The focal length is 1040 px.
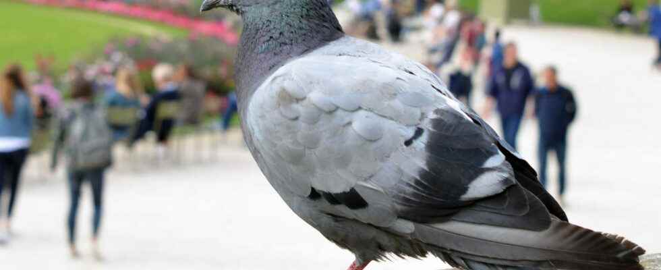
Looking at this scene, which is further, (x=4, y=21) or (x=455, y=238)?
(x=4, y=21)

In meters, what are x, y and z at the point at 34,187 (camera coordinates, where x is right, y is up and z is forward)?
(-4.29, -0.77, 15.17)

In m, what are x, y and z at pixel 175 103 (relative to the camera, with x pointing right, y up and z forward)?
(-2.43, 0.49, 16.41)

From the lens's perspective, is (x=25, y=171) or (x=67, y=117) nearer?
(x=67, y=117)

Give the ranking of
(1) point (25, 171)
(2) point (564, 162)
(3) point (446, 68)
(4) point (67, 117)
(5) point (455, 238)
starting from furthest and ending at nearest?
(3) point (446, 68) → (1) point (25, 171) → (2) point (564, 162) → (4) point (67, 117) → (5) point (455, 238)

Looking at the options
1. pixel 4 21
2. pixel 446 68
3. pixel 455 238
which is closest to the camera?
pixel 455 238

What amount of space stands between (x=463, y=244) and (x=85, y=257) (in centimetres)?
847

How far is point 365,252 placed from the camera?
157 inches

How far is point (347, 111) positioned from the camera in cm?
375

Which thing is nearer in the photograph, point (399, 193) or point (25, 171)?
point (399, 193)

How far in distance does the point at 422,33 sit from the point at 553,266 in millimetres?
33027

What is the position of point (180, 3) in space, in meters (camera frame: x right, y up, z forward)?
(-6.19, 5.41, 43.12)

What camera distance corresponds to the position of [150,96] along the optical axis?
19297 mm

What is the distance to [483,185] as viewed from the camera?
3545 millimetres

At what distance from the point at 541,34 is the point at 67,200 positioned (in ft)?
79.1

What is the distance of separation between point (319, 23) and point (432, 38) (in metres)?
25.4

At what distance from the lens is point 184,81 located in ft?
55.6

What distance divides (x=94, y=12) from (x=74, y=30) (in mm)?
8804

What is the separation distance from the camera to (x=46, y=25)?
126ft

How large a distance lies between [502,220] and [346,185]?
1.92ft

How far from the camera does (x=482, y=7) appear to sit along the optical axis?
40.3m

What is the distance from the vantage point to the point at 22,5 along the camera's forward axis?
154 ft

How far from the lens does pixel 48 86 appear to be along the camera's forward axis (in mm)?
16875
